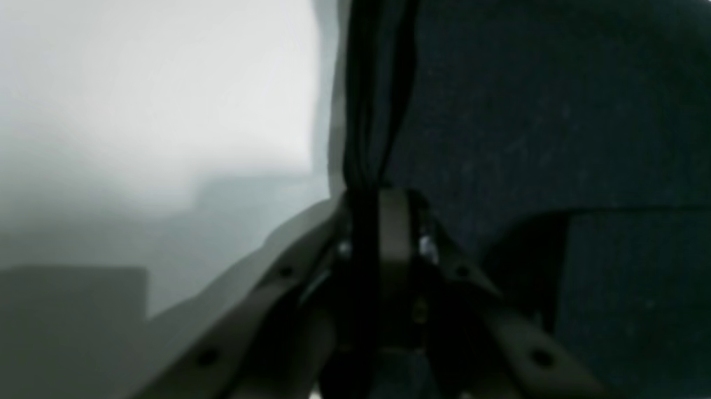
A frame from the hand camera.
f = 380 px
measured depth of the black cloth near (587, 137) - 139 mm
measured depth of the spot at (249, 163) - 125 mm
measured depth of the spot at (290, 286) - 81 mm
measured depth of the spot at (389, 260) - 95 mm
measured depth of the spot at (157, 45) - 120 mm
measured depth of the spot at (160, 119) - 121 mm
